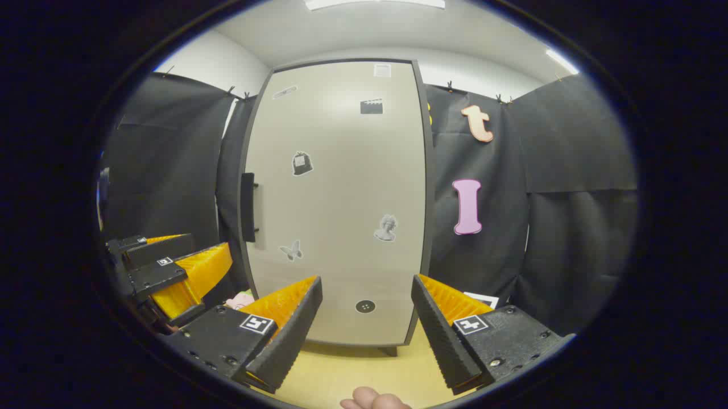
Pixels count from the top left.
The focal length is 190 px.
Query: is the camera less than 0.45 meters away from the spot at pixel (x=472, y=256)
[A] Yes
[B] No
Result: B
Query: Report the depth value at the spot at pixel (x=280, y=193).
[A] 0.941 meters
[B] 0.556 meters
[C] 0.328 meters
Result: C
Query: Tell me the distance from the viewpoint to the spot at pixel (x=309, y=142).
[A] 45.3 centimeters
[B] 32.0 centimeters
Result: B
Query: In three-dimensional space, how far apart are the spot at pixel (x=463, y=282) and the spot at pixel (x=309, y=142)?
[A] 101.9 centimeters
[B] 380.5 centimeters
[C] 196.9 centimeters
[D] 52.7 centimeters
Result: A
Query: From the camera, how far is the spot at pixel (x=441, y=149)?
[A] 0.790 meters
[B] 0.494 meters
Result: A
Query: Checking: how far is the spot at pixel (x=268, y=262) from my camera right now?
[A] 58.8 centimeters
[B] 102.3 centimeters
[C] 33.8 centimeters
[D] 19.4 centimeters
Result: C
